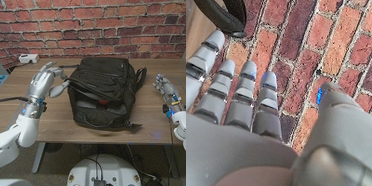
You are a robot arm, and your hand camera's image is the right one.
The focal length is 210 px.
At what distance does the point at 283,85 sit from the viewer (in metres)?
0.642

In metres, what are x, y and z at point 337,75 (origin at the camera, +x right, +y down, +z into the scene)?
(0.173, -0.051, 0.653)

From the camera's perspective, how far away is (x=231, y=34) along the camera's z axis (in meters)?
0.296

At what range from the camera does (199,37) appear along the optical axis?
41.6 cm

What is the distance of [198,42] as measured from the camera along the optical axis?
42.1 cm

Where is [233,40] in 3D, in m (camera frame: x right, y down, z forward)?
(-0.135, -0.143, 0.586)

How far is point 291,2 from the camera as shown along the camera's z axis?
0.581 meters

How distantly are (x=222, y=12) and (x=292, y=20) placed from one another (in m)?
0.365

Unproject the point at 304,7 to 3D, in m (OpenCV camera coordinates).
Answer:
(0.070, -0.229, 0.588)

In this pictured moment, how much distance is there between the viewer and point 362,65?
65.2cm

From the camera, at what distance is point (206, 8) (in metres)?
0.247

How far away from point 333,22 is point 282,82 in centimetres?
21.9

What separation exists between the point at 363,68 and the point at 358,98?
8.7 cm

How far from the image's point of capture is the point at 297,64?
0.631m

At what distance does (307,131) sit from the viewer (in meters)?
0.692
